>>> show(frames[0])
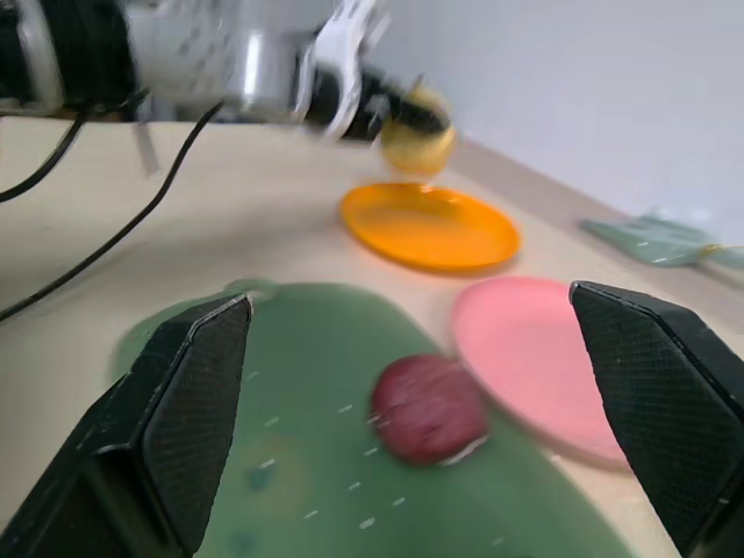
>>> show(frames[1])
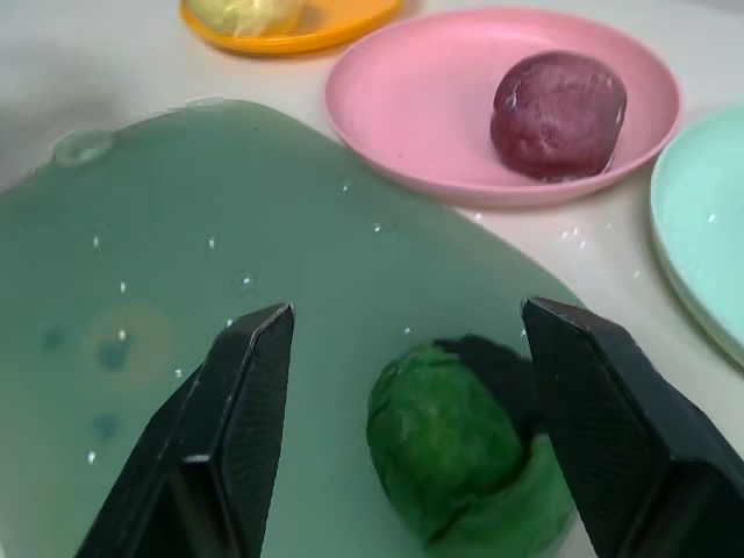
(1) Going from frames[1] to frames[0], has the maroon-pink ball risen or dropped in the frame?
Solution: Dropped
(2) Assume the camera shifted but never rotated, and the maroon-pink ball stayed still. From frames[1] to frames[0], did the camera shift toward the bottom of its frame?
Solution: No
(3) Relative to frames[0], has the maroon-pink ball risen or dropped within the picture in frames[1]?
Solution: Risen
